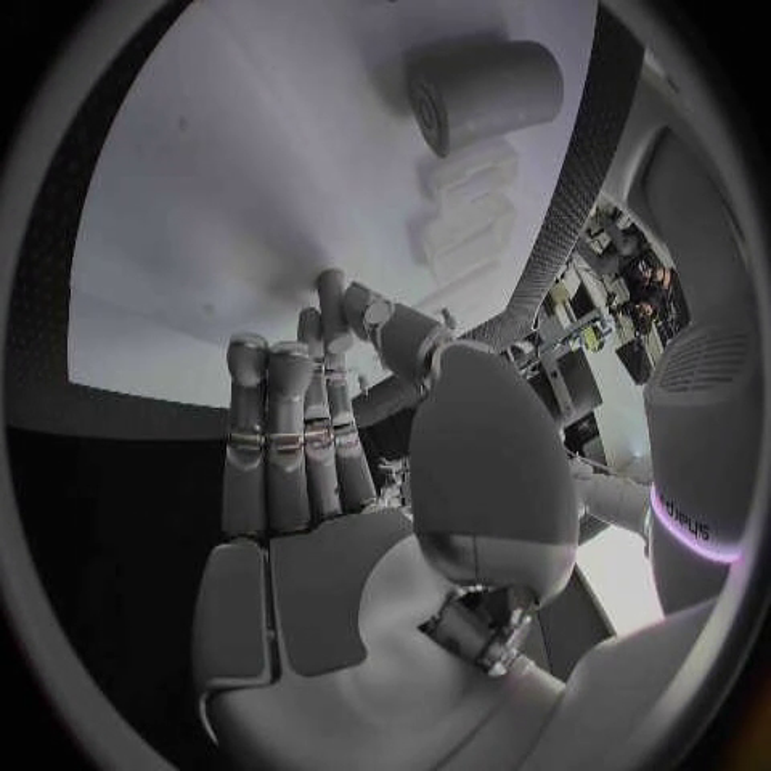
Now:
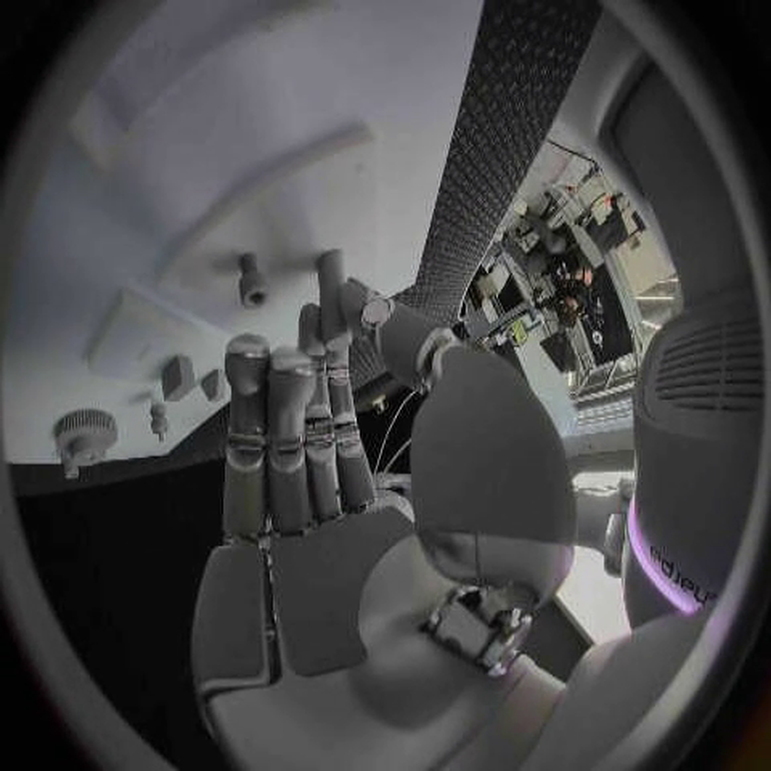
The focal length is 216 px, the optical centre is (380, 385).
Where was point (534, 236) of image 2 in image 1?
[605, 237]
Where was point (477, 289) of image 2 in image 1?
[551, 296]
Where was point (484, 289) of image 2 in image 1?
[557, 296]
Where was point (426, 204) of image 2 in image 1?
[516, 274]
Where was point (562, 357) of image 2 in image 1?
[638, 367]
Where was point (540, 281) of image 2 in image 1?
[614, 285]
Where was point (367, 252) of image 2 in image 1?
[485, 299]
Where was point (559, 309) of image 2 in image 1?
[635, 314]
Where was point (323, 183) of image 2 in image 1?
[478, 278]
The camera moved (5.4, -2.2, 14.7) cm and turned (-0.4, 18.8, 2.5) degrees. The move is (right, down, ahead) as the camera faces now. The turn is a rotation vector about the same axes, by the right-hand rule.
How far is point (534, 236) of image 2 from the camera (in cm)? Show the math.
In image 1: (605, 237)
Lens distortion: too large to triangulate
Estimated depth ~ 193.9 cm
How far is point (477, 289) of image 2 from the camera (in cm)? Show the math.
In image 1: (551, 296)
Lens distortion: too large to triangulate
Estimated depth ~ 119.4 cm
